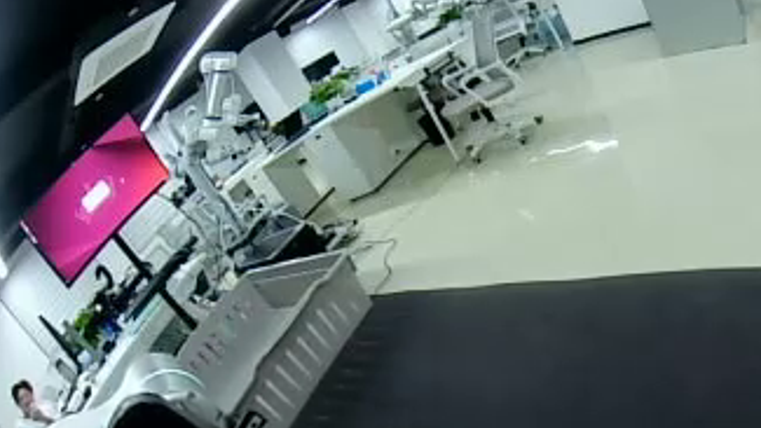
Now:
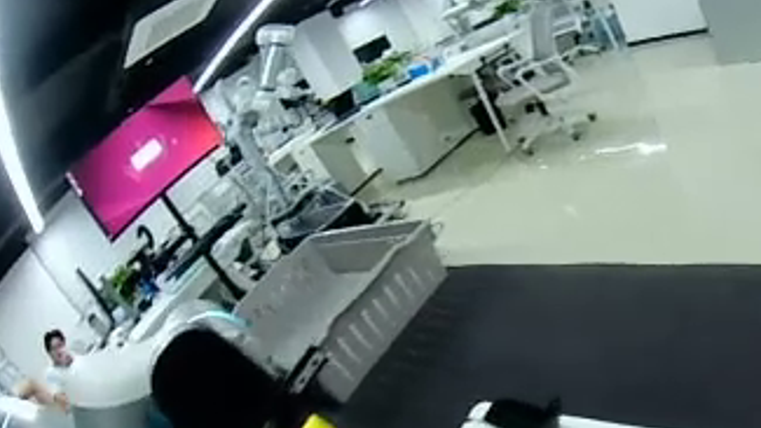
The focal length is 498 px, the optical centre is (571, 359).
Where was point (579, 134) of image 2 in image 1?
[526, 138]
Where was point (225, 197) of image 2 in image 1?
[181, 229]
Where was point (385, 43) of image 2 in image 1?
[333, 59]
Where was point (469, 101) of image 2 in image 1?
[416, 113]
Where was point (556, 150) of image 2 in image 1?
[505, 156]
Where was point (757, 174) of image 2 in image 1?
[705, 164]
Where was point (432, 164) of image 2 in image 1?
[383, 180]
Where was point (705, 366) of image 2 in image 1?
[609, 389]
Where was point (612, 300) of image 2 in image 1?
[521, 323]
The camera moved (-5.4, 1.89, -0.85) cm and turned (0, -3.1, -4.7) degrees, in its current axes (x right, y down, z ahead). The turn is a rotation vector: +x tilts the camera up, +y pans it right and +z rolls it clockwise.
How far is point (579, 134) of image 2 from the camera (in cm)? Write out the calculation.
Same point in image 1: (526, 138)
Lens distortion: too large to triangulate
Depth by eye ~ 300.5 cm
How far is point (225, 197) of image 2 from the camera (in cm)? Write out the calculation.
Same point in image 1: (181, 229)
Lens distortion: too large to triangulate
Depth by eye ~ 376.8 cm
